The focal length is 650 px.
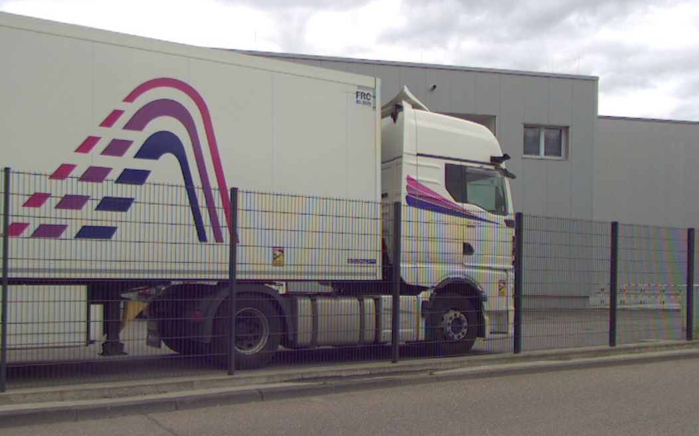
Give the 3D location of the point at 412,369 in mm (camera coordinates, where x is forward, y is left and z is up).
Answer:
(8569, -806, -1890)

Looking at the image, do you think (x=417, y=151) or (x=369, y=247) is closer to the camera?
(x=369, y=247)

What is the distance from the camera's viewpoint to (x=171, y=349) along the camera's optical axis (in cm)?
1008

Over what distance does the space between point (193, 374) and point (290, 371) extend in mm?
1234

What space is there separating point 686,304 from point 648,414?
7.65 m

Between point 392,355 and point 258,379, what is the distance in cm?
230

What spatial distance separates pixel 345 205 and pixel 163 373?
3.58 metres

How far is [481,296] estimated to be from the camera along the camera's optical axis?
10.9 m

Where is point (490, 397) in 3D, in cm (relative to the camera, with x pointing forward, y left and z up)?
(760, -158, -196)

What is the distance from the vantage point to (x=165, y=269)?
312 inches

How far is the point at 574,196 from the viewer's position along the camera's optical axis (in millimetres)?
29757

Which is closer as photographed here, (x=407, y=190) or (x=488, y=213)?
(x=407, y=190)

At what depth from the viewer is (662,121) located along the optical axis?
3863 centimetres

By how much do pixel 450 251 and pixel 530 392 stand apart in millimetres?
3042

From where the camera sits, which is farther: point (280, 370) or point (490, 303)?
point (490, 303)

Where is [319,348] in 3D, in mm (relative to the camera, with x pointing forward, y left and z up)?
(10459, 483, -2022)

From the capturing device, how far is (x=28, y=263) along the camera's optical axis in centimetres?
687

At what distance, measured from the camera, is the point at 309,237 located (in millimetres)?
8982

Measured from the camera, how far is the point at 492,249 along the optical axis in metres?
11.1

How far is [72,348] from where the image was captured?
392 inches

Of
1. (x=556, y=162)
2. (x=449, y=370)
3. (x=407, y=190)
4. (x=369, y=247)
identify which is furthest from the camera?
(x=556, y=162)

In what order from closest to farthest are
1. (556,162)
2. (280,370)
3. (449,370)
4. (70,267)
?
(70,267) → (280,370) → (449,370) → (556,162)

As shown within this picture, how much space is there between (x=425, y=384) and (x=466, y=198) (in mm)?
3705
